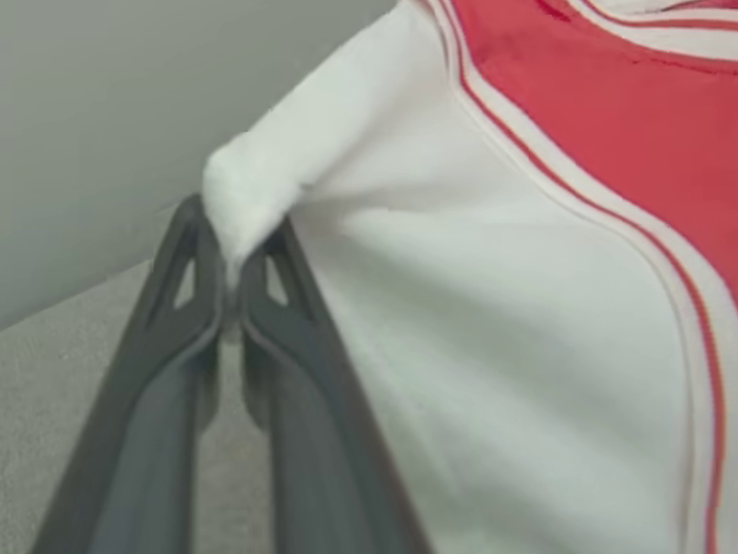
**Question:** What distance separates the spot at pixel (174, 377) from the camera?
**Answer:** 2.9 inches.

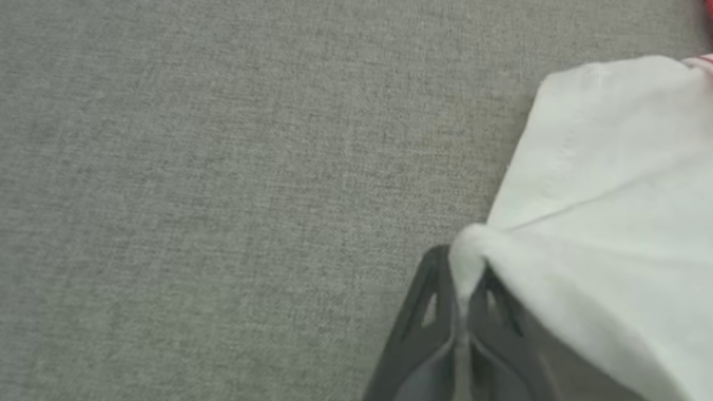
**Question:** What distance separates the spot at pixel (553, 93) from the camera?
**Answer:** 6.3 inches.

